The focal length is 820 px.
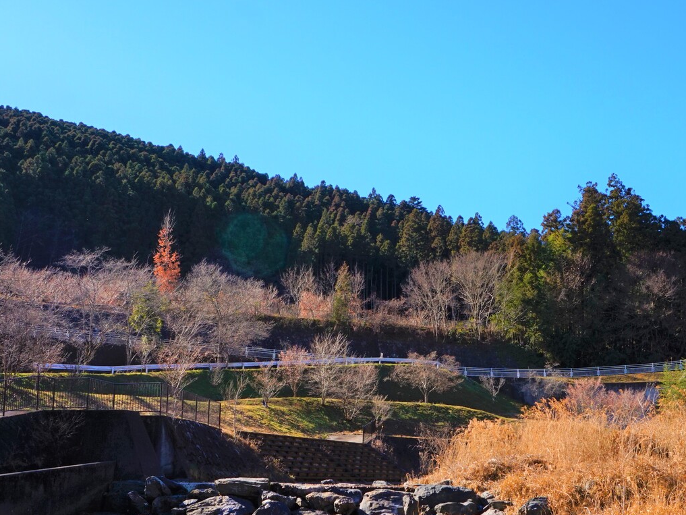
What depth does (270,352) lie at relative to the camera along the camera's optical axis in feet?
181

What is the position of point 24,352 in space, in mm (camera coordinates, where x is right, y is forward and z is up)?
(-14651, 38801, -4459)

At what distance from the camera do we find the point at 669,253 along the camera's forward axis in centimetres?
6713

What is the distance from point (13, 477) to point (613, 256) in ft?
193

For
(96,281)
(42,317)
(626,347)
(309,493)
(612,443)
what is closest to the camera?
(612,443)

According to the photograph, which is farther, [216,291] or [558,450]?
[216,291]

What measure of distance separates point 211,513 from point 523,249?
54.4m

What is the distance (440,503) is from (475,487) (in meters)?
2.34

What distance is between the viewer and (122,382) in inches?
1236

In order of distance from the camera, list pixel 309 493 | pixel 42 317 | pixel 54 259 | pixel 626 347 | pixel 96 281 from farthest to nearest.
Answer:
pixel 54 259
pixel 626 347
pixel 96 281
pixel 42 317
pixel 309 493

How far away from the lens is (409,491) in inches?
846

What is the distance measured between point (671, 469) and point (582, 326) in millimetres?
50379

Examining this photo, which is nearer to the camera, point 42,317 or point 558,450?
point 558,450

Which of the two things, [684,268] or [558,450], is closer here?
[558,450]

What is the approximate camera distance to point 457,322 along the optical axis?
71231 mm

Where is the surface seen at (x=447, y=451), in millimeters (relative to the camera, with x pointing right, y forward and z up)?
(3312, 25518, -6150)

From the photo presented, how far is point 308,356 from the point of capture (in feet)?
174

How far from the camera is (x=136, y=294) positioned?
2036 inches

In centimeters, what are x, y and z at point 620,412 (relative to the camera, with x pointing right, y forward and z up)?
(872, 2514, -488)

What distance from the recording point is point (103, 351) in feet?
167

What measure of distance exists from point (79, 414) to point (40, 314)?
2276cm

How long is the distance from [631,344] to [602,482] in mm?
52263

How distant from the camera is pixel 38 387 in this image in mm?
24428
